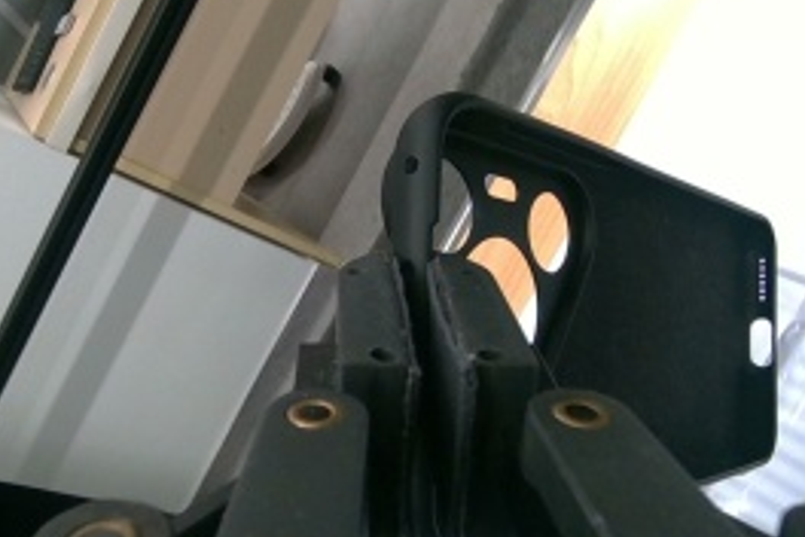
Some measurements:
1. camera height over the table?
33.4 centimeters
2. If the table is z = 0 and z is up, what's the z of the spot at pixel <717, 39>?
0.0 centimeters
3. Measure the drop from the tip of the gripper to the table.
25.3 centimeters
